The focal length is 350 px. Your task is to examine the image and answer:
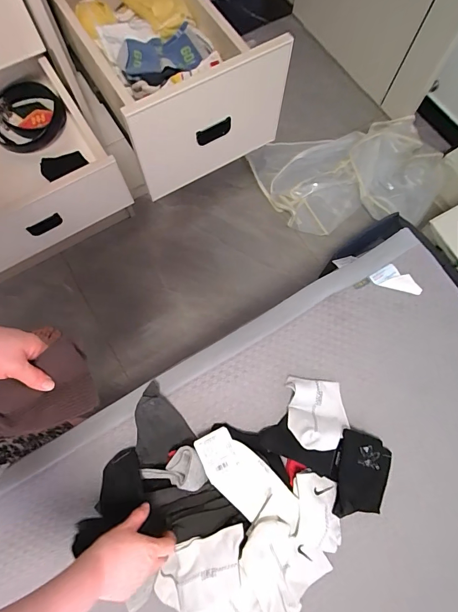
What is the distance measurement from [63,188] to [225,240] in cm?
67.8

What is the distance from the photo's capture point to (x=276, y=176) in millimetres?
1355

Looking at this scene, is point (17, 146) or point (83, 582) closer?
point (83, 582)

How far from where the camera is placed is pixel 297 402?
2.144ft

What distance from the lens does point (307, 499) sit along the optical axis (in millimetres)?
586

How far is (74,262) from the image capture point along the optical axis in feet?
4.062

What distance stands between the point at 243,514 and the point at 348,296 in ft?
1.457

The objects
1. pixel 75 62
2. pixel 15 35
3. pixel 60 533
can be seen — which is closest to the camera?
pixel 60 533

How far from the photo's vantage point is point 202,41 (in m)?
0.660

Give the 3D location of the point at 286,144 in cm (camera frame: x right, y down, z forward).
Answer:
(22.6, -63.1, 137.2)

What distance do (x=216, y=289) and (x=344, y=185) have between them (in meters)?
0.618

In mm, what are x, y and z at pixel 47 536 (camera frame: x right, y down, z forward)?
(-313, 398, 600)

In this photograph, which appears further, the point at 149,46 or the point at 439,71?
the point at 439,71

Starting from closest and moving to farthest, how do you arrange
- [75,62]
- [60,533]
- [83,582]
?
[83,582] < [60,533] < [75,62]

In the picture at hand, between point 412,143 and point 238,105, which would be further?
point 412,143

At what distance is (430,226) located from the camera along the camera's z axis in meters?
1.048

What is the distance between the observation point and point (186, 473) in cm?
57.8

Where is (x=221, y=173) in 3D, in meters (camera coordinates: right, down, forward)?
(-0.028, -0.511, 1.352)

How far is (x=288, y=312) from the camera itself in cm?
70.9

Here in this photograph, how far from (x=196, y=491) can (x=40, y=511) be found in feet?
0.933

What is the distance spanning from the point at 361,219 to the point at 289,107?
0.514m

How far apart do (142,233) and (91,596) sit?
1093 mm

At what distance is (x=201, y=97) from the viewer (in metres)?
0.577
